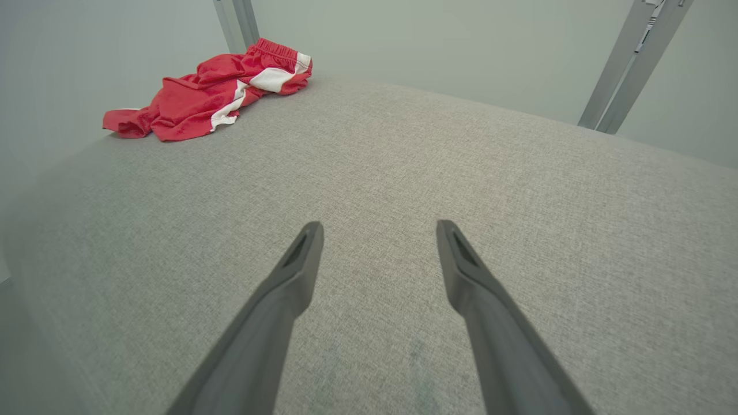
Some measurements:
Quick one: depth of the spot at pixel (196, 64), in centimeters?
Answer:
77.9 cm
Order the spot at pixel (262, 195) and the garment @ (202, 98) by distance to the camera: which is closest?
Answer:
the spot at pixel (262, 195)
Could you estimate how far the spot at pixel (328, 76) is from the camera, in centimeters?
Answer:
47.7 cm
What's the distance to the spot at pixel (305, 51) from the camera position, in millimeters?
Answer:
864 mm
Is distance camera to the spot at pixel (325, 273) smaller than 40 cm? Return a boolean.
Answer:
true
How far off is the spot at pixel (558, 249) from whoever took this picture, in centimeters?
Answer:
19.7 cm
